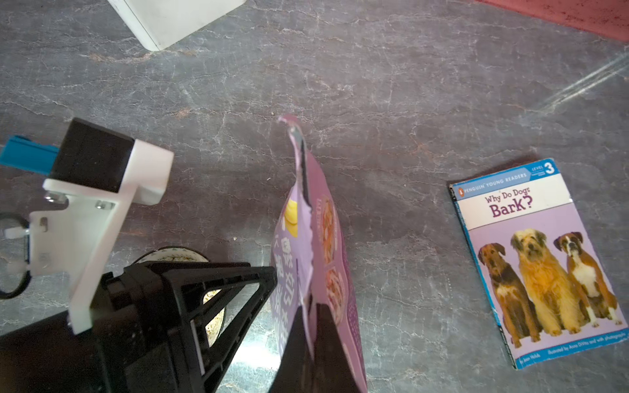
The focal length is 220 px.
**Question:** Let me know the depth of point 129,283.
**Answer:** Depth: 11.7 centimetres.

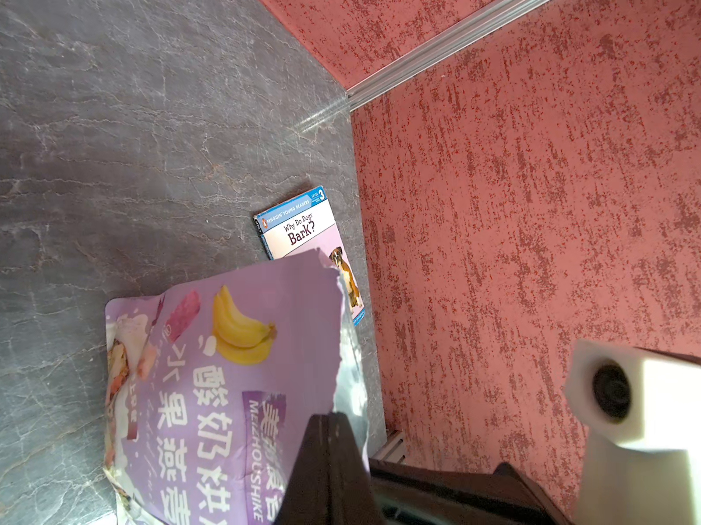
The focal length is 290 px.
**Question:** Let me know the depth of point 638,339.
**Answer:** Depth: 46.7 centimetres.

